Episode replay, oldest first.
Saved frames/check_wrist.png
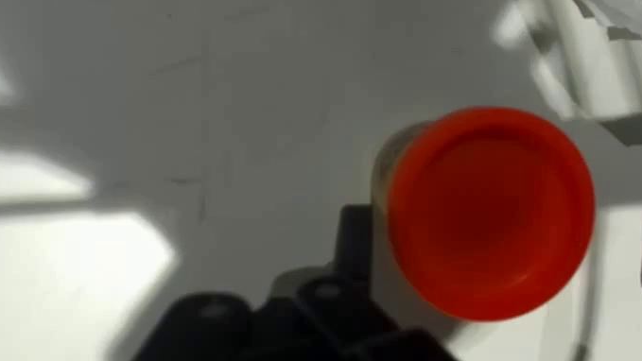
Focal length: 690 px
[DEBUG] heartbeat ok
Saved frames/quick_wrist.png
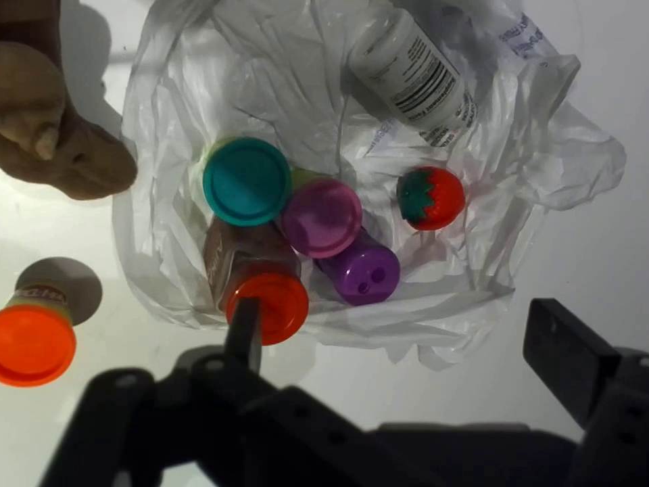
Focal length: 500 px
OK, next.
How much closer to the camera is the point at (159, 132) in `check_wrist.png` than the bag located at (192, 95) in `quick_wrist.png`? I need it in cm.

9.8

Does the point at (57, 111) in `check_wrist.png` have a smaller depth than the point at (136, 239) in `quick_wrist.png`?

Yes.

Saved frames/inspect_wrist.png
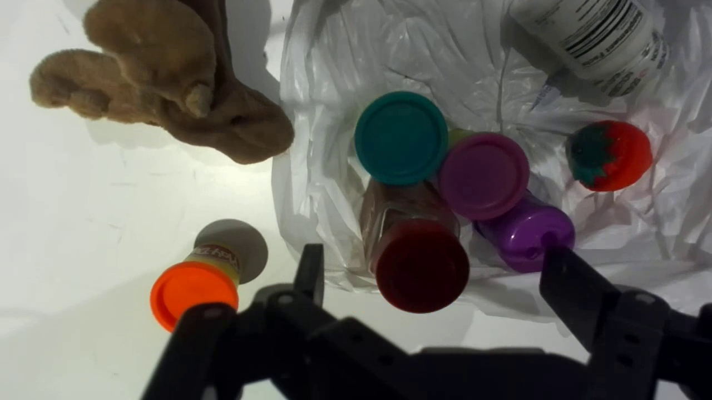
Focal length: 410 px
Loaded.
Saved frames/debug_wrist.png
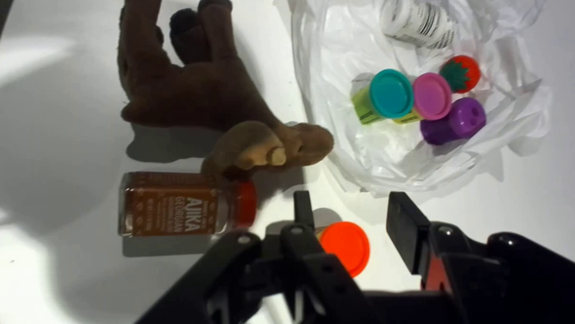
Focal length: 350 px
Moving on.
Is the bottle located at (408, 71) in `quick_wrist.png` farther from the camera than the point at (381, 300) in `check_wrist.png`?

Yes.

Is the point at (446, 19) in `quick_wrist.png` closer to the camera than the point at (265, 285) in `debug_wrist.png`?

No.

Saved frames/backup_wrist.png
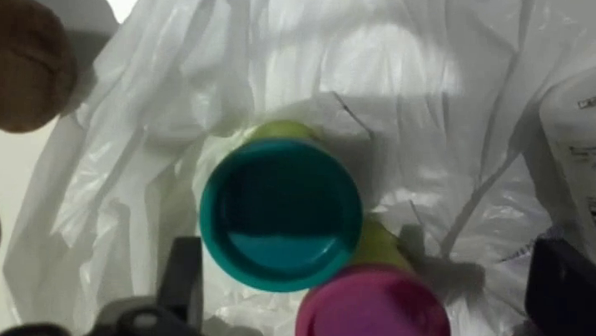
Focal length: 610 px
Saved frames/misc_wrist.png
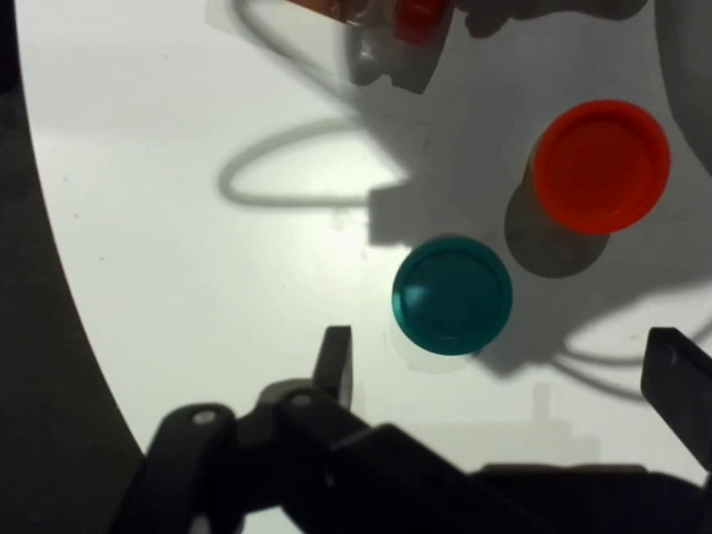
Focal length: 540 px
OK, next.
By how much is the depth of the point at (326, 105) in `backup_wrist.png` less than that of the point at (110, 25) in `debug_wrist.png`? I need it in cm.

9.0

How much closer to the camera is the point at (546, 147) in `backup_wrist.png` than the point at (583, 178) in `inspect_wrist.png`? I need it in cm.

3.5

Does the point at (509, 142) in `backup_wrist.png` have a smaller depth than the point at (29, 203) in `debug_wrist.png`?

Yes.

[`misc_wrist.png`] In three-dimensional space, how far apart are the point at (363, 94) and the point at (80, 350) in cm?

120.2

